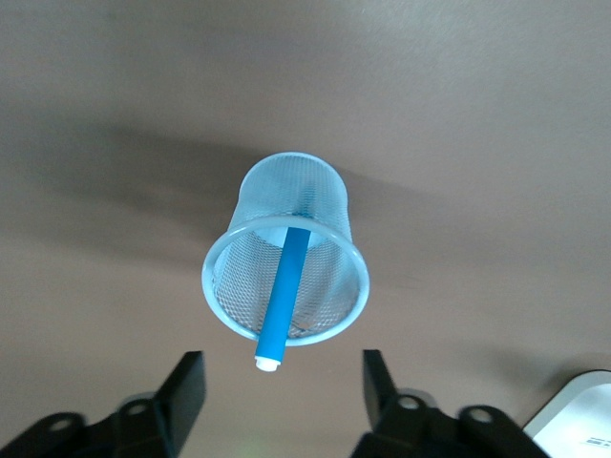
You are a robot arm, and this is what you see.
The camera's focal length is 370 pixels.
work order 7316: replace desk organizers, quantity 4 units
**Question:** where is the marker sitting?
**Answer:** the marker is inside the pale blue cup.

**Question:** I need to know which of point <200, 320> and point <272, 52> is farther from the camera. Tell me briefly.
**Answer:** Point <200, 320>.

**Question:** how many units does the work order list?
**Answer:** 4 units

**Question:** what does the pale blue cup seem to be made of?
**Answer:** it looks like a fine mesh with a solid rim, probably coated metal.

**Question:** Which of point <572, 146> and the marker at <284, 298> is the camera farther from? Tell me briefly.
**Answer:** Point <572, 146> is further.

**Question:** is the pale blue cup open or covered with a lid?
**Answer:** open, no lid

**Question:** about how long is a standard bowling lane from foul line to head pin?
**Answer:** about 60 feet

